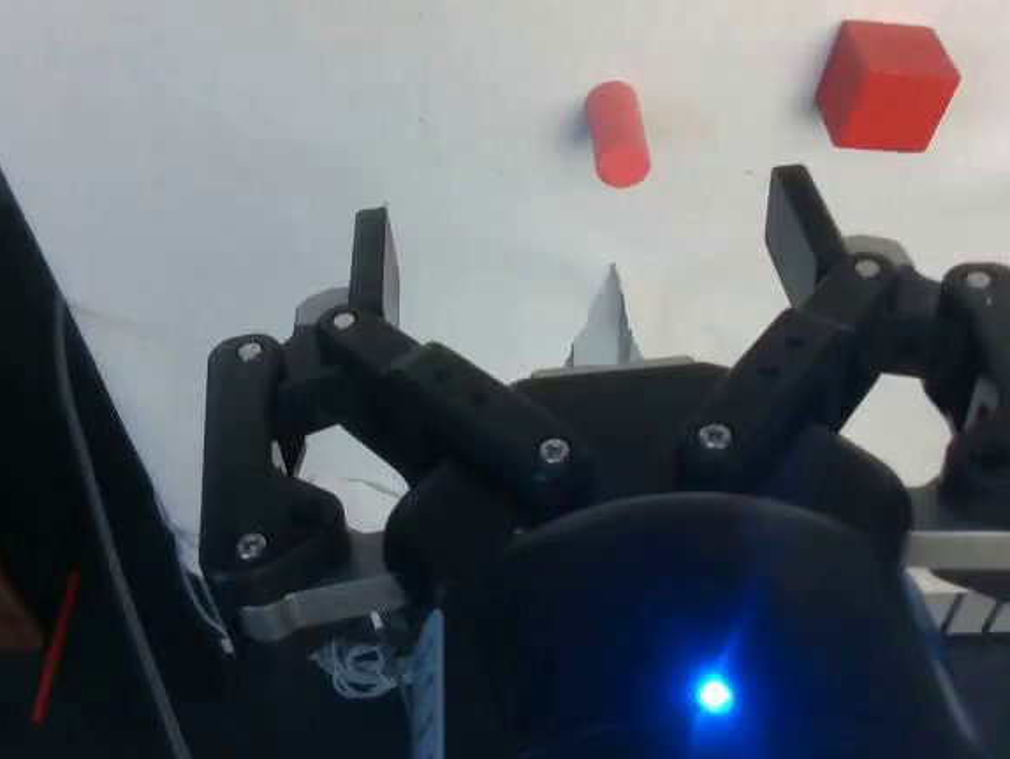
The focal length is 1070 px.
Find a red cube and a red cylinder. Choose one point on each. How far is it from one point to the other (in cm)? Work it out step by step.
Red cube: at (891, 80), depth ≈ 54.5 cm
Red cylinder: at (616, 129), depth ≈ 57.4 cm
Difference in the image plane ≈ 13.5 cm
Depth difference = 57.4 − 54.5 = 2.9 cm
Total distance = √(difference in the image plane² + depth difference²) = √(13.5² + 2.9²) = 13.8 cm
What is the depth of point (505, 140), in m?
0.635
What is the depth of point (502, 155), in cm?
64.4
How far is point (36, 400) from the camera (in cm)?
141.5
